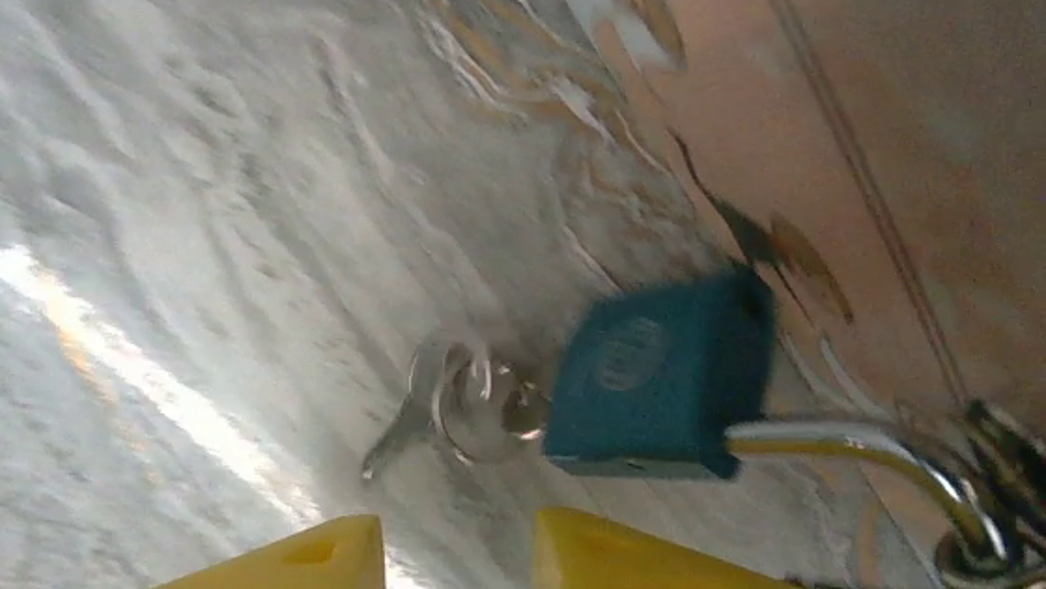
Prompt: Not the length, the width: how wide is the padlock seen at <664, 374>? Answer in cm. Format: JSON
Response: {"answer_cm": 2.9}

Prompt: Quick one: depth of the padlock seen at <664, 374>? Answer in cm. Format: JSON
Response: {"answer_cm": 9.4}

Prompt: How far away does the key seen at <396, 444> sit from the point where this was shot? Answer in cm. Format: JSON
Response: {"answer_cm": 11.4}

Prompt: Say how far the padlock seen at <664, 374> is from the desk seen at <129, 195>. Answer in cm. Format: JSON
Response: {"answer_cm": 8.3}

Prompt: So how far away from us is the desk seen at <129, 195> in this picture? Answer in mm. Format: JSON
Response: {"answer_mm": 112}

